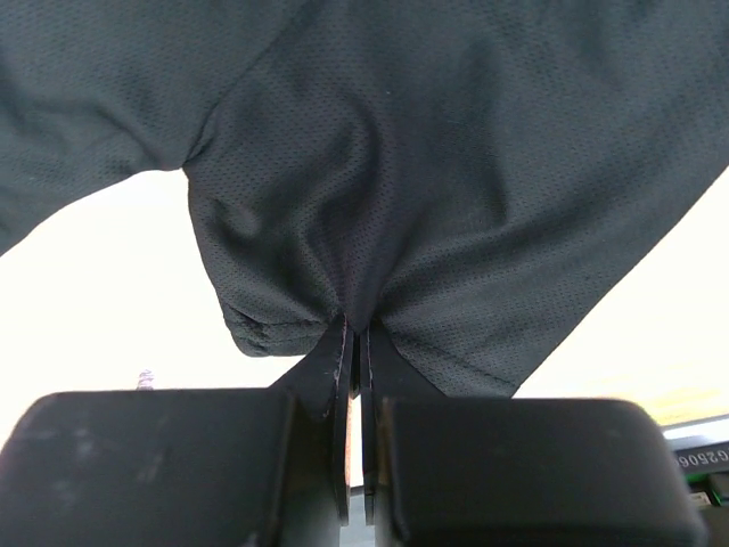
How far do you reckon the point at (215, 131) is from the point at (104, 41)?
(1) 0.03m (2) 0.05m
1
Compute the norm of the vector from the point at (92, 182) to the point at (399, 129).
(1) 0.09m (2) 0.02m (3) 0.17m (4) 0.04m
1
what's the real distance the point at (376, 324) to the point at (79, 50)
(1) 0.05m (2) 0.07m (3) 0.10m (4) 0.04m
3
